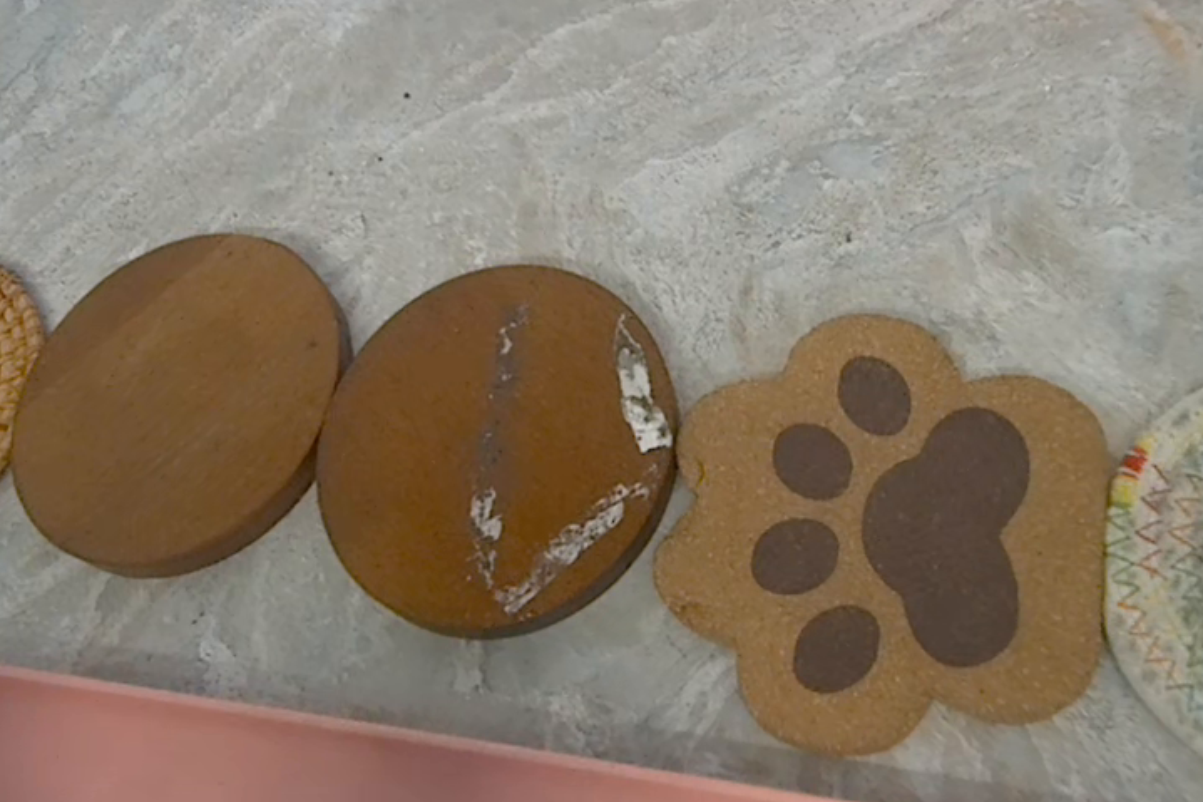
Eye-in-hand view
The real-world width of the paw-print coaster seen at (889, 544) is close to 11.8 centimeters.
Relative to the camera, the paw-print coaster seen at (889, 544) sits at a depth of 31.5 centimeters.
